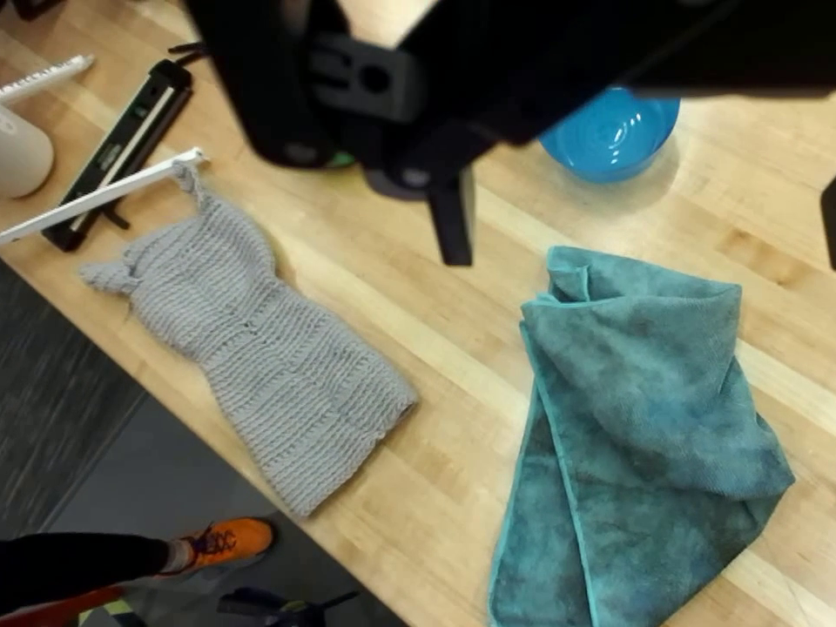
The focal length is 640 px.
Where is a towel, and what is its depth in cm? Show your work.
Position in the image: (646, 435)
Endpoints: (522, 435), (789, 468)
Size in the image = √((789 - 522)² + (468 - 435)²) = 269 px
Actual size ≈ 15.7 cm
Distance = focal length × actual size / size in the image = 640 × 15.7 / 269 = 37.4 cm
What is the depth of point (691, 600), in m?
0.383
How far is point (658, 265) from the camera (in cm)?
40.3
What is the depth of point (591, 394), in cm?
37.9
